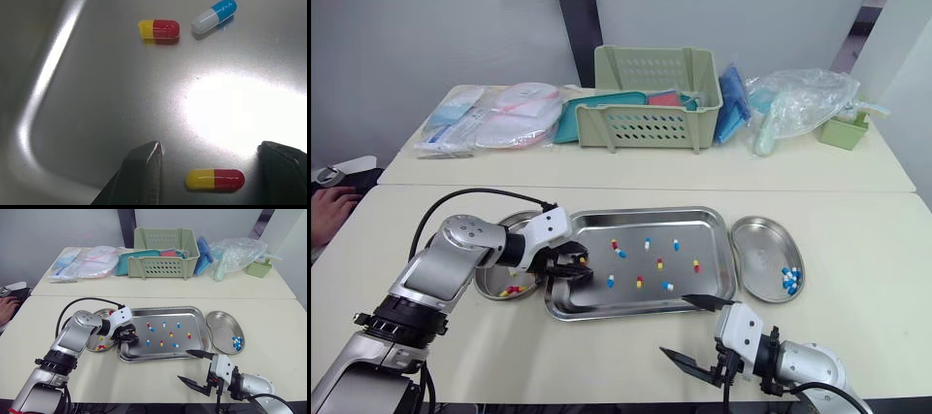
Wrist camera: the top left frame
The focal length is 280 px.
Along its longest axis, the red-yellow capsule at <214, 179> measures 2.1 centimetres.
